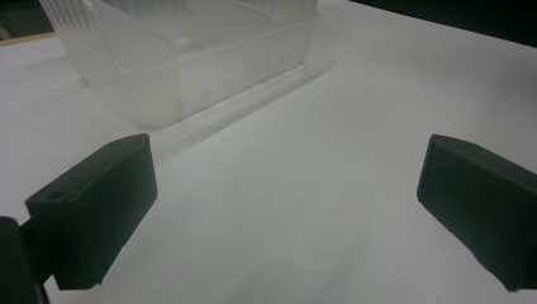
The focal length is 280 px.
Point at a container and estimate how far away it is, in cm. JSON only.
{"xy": [169, 55], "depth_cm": 19.7}
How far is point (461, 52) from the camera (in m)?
0.412
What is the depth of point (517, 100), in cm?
30.3
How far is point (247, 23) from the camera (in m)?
0.271
